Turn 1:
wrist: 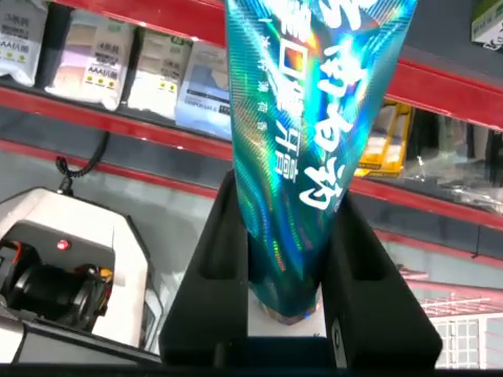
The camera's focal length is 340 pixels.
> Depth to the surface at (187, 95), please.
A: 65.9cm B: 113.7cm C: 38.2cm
A
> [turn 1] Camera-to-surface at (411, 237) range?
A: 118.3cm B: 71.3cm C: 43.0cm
A
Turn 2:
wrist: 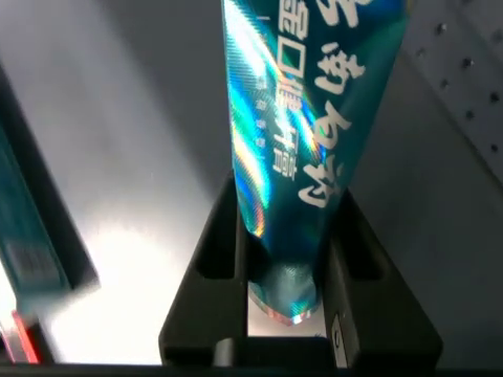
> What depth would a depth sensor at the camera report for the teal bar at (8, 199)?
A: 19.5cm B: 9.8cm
A
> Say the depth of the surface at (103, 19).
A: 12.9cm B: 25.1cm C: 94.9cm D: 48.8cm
B
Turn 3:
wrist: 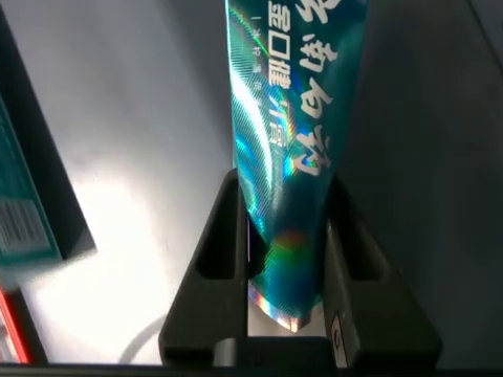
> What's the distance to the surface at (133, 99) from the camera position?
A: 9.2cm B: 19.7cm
B
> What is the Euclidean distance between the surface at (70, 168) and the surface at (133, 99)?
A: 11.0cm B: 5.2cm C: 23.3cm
B
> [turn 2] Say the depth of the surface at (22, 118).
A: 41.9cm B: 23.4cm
B
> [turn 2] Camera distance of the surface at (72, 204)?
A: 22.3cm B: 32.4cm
A
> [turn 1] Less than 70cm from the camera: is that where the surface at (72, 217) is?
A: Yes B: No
B
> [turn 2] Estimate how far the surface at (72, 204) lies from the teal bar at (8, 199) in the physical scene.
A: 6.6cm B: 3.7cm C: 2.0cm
B
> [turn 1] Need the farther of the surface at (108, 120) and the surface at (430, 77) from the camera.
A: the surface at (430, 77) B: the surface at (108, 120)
B
